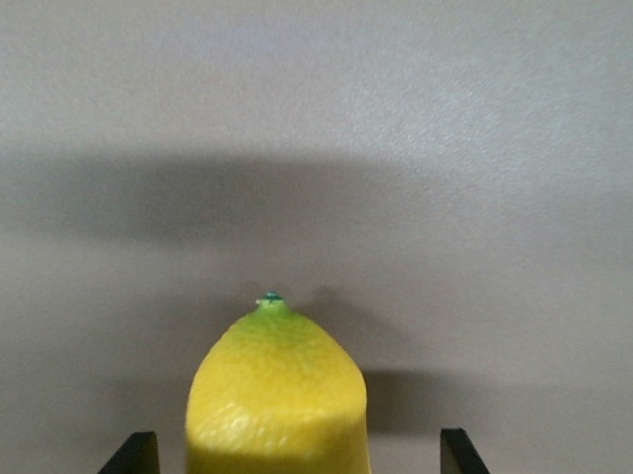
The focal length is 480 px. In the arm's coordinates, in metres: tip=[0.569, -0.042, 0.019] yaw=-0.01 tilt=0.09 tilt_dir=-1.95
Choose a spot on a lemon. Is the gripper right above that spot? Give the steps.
Lemon: pixel (276, 421)
Spot straight below the gripper: (300, 436)
Gap right in the picture ≈ -0.002 m
Gap up in the picture ≈ 0.027 m
Picture right, in the arm's axes = (cos(yaw), sin(yaw)) = (cos(-0.01), sin(-0.01)) = (1.000, -0.010)
Picture up, in the arm's axes = (-sin(yaw), cos(yaw)) = (0.010, 1.000)
Move = gap right * picture right + gap up * picture up = -0.002 * (1.000, -0.010) + 0.027 * (0.010, 1.000) = (-0.002, 0.027) m
New position = tip + move = (0.569, -0.042) + (-0.002, 0.027) = (0.567, -0.015) m
Distance to move = sqrt((-0.002)^2 + 0.027^2) = 0.027 m
Lined up (within 0.02 m)? 0.027 >= 0.02, so no
